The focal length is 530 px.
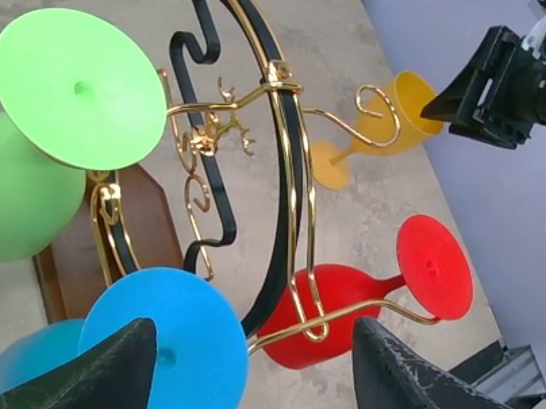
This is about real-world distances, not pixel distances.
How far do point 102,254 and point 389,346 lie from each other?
0.39m

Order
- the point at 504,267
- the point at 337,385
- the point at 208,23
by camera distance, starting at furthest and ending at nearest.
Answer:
1. the point at 504,267
2. the point at 337,385
3. the point at 208,23

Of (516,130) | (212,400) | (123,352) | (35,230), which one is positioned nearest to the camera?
(123,352)

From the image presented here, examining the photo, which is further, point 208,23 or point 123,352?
point 208,23

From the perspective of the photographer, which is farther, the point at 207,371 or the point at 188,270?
the point at 188,270

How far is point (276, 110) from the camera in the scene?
0.911 feet

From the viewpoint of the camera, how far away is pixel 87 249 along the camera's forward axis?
47.3cm

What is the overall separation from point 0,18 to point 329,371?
50.6cm

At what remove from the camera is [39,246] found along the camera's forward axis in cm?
32.4

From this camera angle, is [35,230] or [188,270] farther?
[188,270]

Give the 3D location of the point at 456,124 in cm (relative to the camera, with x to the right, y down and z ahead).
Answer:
(21.2, -9.2, 61.1)

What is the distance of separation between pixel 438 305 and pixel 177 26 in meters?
0.49

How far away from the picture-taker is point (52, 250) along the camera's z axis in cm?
45.4

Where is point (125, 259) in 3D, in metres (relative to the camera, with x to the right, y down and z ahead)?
(-0.132, 0.050, 0.469)

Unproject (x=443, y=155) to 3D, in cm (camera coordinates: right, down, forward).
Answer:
(30.0, -8.5, 92.3)

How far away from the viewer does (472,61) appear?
556mm

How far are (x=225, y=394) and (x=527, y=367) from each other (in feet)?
2.52

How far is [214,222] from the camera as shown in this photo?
0.58m

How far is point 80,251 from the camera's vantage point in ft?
1.54

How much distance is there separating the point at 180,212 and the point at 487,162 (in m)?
0.55

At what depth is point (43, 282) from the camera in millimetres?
445

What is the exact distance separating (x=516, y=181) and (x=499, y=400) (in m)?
0.34

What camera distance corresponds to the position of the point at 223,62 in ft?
2.26
